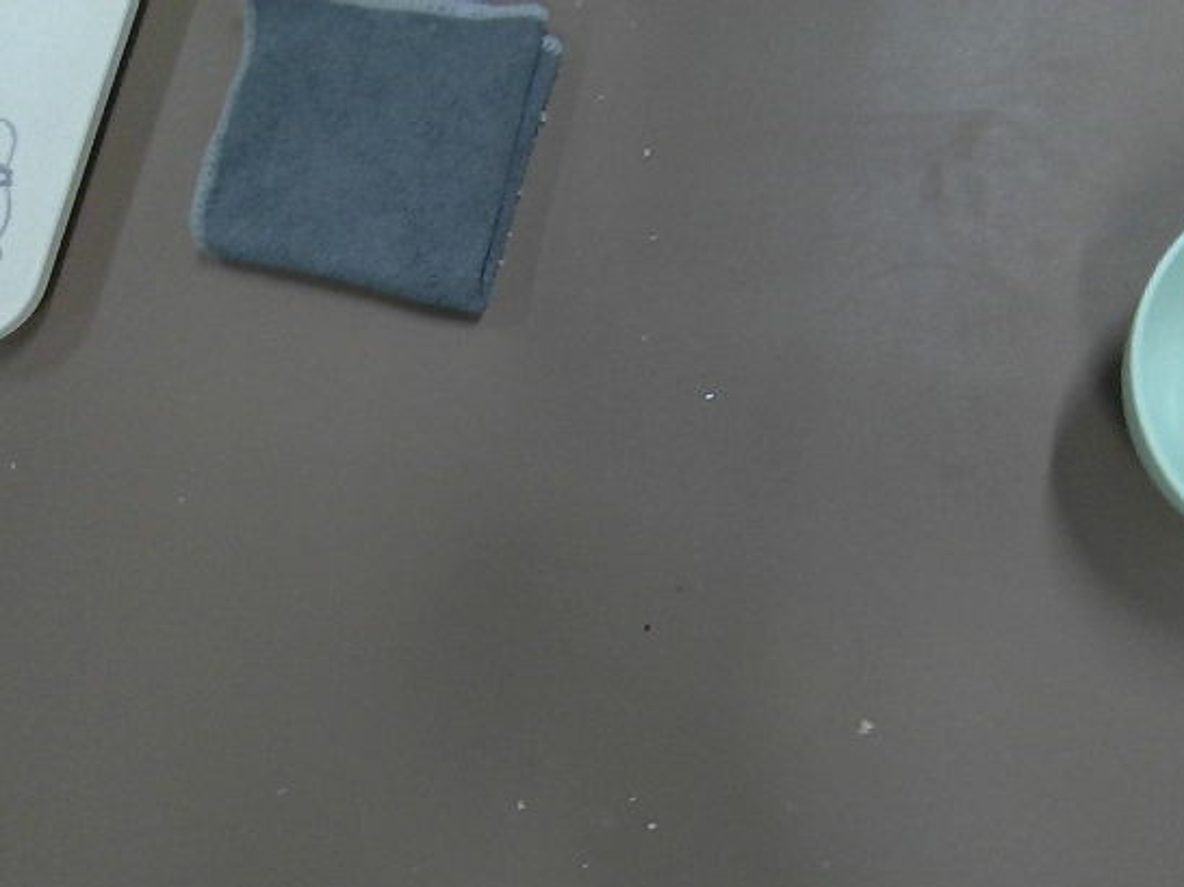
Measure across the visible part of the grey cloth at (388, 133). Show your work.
Real size ≈ 12.5 cm
Endpoints: (229, 98), (525, 164)
Apparent size = √((525 − 229)² + (164 − 98)²) = 303 px
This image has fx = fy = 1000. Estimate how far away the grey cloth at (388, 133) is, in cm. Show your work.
Depth = focal length × real size ÷ apparent size = 1000 × 12.5 ÷ 303 = 41.3 cm
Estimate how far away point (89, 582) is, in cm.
40.2
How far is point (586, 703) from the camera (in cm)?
38.1
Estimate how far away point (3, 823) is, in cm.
39.6
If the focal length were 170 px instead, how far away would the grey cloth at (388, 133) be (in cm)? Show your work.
Depth = focal length × real size ÷ apparent size = 170 × 12.5 ÷ 303 = 7.0 cm
